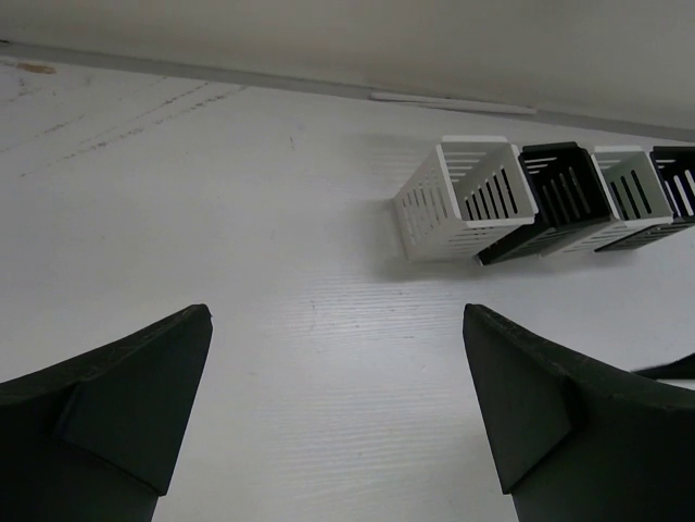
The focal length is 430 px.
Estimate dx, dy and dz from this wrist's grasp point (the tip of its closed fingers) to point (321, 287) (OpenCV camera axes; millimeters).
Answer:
(-21, 3, 252)

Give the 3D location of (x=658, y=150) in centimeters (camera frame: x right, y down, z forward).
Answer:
(32.3, -12.2, 44.1)

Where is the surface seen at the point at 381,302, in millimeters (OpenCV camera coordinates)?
(30, 35, 414)

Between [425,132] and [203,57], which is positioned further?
[425,132]

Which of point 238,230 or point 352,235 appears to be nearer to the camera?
point 238,230

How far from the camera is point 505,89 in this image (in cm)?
54.7

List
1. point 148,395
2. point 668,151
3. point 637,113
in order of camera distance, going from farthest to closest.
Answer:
point 637,113 → point 668,151 → point 148,395

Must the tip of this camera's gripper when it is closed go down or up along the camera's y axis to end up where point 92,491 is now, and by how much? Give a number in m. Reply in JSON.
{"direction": "down", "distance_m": 0.028}

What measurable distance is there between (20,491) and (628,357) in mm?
557

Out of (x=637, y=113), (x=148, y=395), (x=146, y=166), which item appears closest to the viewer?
(x=148, y=395)

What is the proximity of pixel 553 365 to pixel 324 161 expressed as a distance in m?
0.387

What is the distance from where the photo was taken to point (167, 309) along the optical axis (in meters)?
0.357

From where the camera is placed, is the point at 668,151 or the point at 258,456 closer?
the point at 258,456

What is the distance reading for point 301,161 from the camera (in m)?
0.438

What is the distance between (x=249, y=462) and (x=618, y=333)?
425 millimetres

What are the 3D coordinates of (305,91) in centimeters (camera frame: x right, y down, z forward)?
(-5.1, -19.9, 48.1)

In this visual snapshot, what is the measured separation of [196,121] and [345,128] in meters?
0.156

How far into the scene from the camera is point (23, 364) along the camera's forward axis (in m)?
0.316

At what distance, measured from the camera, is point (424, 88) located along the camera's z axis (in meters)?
0.531

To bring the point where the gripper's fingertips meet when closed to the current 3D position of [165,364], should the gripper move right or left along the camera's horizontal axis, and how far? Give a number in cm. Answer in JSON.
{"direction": "left", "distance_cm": 4.5}

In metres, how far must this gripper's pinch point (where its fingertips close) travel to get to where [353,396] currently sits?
0.249

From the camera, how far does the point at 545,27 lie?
1.498 feet

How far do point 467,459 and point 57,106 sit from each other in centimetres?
49.6

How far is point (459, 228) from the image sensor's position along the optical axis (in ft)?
1.134

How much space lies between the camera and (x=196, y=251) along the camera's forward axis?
37.9 centimetres

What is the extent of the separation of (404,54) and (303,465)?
434 mm

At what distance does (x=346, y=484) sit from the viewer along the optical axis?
35.4 centimetres
